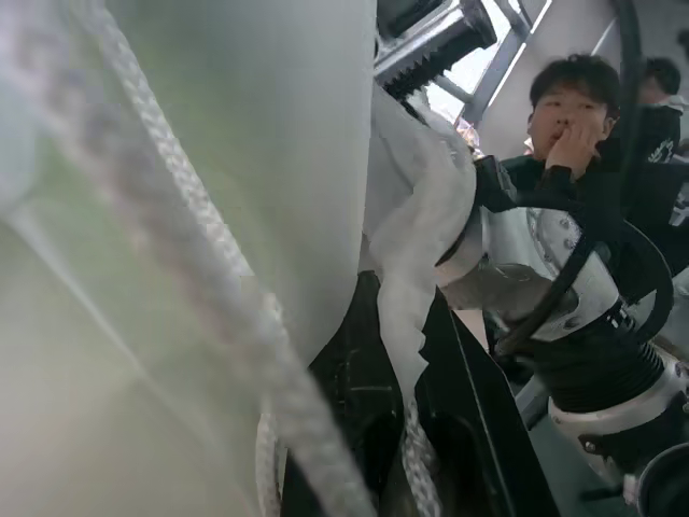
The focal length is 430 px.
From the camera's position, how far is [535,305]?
0.596 ft

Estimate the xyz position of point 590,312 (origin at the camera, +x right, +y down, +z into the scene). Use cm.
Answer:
(11.6, 2.4, 20.1)

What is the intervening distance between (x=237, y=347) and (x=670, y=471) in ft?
0.737

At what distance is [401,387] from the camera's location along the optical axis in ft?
0.198

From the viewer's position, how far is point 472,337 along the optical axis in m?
0.065

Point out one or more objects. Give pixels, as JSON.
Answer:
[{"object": "white cord drawstring", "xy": [184, 270]}]

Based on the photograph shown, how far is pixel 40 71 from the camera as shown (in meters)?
0.111

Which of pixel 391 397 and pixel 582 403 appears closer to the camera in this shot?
pixel 391 397

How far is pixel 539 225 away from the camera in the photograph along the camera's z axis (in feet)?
0.544

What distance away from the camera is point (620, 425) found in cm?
21.9

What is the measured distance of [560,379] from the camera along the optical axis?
224 mm

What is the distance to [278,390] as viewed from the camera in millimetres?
70

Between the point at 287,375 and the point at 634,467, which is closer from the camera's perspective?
the point at 287,375

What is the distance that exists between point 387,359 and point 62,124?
105mm

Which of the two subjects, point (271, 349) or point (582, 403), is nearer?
point (271, 349)

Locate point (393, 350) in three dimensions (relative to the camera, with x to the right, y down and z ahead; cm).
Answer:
(0.7, 1.3, 6.4)

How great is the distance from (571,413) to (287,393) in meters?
0.218
